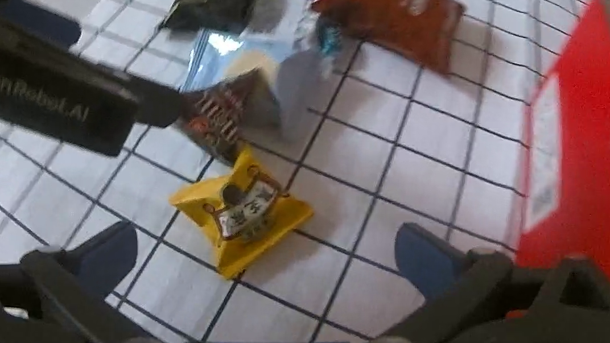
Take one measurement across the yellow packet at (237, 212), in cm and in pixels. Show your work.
Real span ≈ 4.7 cm
Endpoints: (205, 235), (279, 183)
Apparent span = √((279 - 205)² + (235 - 183)²) = 90 px
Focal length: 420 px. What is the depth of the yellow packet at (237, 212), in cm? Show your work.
Depth = focal length · real span / apparent span = 420 · 4.7 / 90 = 21.9 cm
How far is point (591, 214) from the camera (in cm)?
14.1
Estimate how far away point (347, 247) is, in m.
0.217
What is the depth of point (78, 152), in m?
0.251
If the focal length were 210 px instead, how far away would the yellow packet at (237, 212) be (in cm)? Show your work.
Depth = focal length · real span / apparent span = 210 · 4.7 / 90 = 11.0 cm
